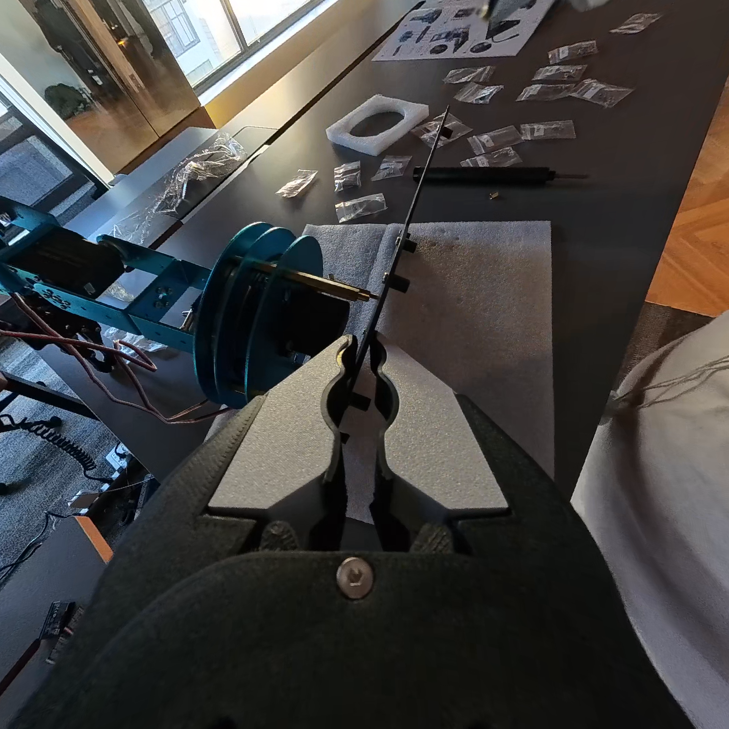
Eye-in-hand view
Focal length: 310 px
[request] What distance is the surface at <315, 22> from the camera at?
[A] 345.2 cm [B] 208.3 cm [C] 125.6 cm
[reply] [A]
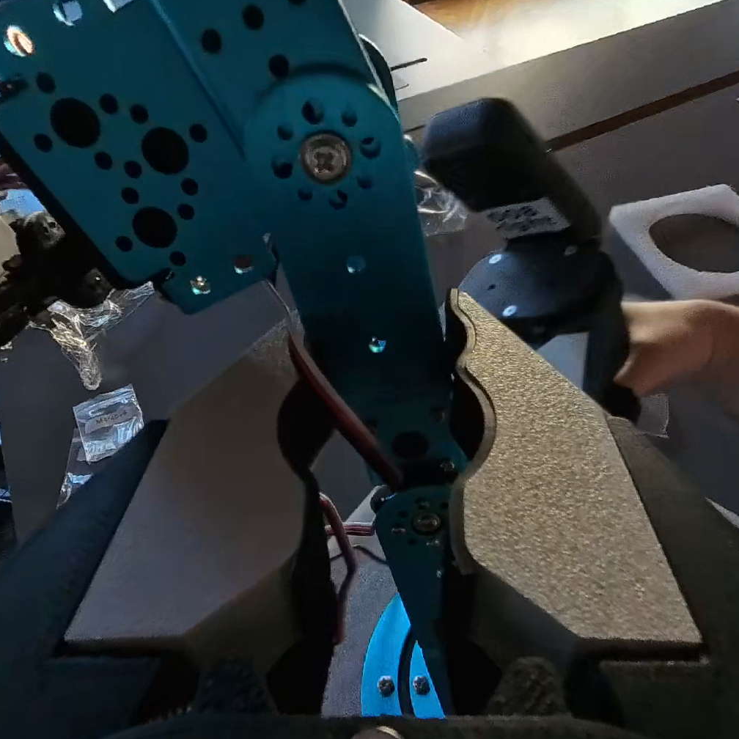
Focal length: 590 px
[request] What distance is the surface at <320, 546> from the camera at?
[A] 5.2 cm [B] 12.2 cm [C] 8.0 cm [D] 18.7 cm
[reply] [C]
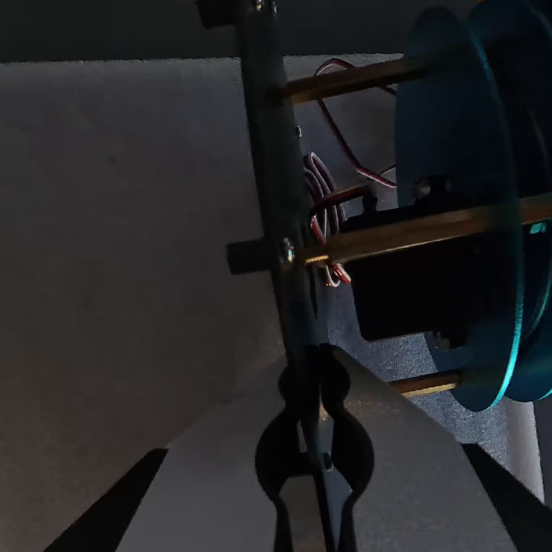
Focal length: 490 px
[request] What distance is the surface at <456, 483> from the camera at?
[A] 7.8 cm [B] 2.6 cm [C] 4.5 cm
[reply] [A]
